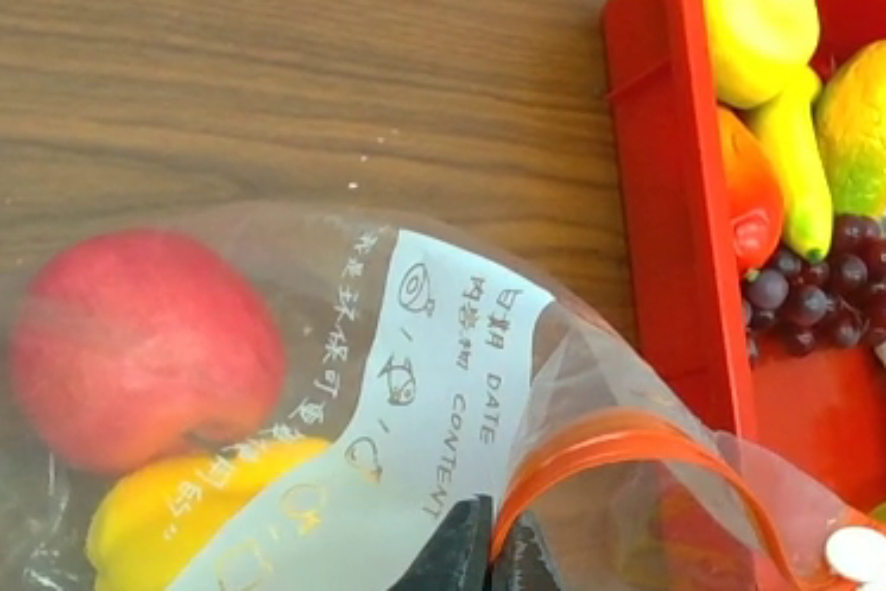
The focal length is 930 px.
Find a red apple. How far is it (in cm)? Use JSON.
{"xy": [143, 345], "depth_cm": 26.0}
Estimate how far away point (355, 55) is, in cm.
39.7
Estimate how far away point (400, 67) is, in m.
0.41
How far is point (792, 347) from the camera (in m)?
0.49
